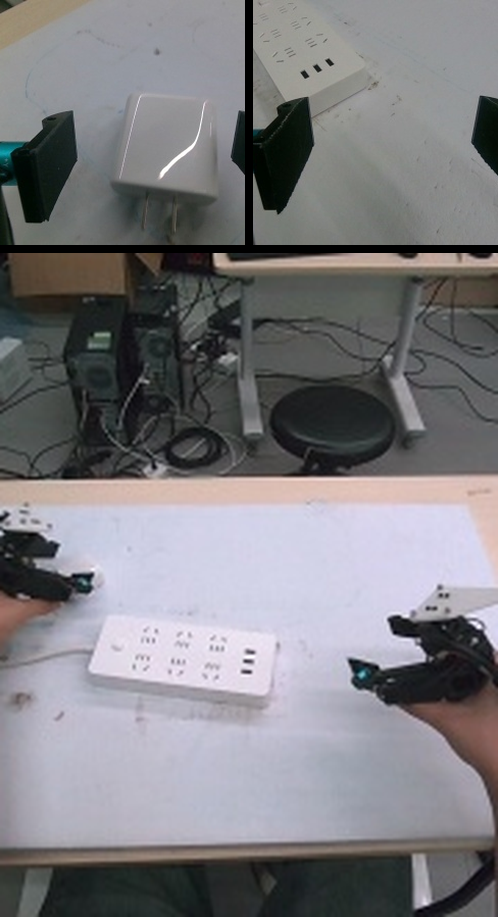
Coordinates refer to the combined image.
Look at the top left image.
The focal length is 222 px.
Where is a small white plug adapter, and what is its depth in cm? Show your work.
Pixel: (167, 150)
Endpoints: (117, 151), (216, 172)
Apparent size = √((216 − 117)² + (172 − 151)²) = 101 px
Actual size ≈ 4.4 cm
Distance from the camera = focal length × actual size / apparent size = 222 × 4.4 / 101 = 9.7 cm
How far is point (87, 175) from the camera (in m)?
0.123
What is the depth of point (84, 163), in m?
0.126
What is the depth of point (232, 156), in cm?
11.8
